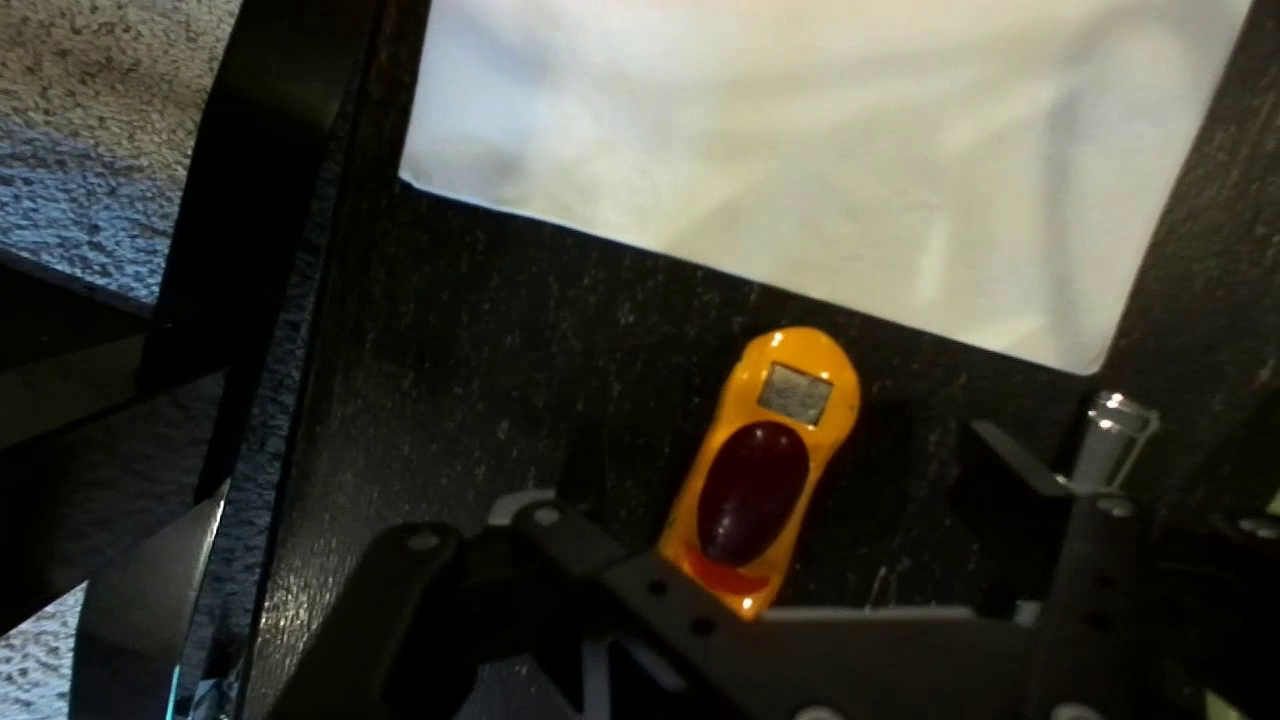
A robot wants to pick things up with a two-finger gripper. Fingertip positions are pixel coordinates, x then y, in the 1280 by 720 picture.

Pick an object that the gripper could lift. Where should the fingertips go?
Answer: [[657, 408], [853, 483]]

